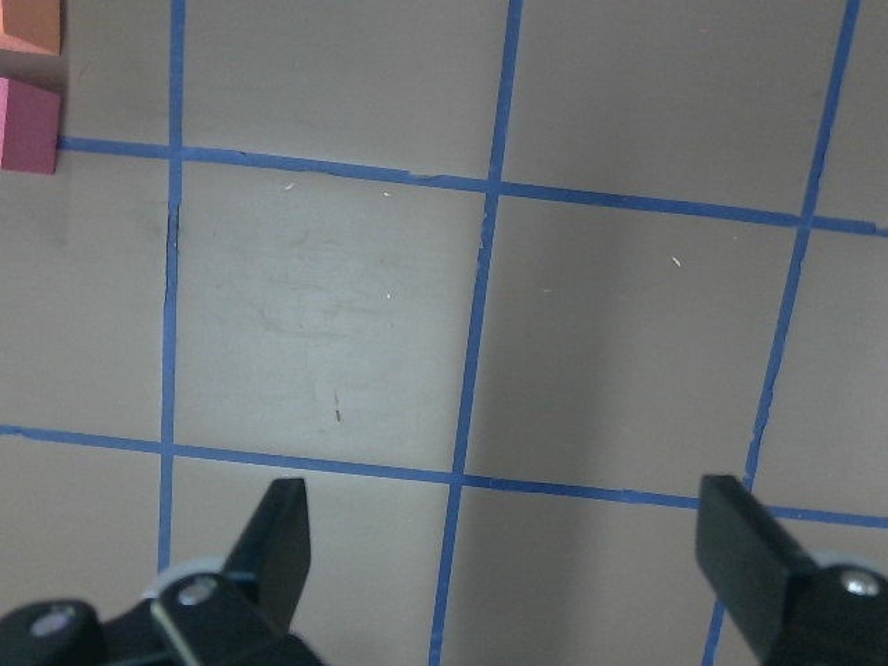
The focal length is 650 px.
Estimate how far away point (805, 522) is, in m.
0.538
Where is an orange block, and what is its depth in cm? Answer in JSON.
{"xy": [42, 35], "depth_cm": 44.7}
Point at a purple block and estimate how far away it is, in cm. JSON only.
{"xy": [29, 110], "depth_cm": 44.1}
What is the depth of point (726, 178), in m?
0.485
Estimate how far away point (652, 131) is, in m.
0.478
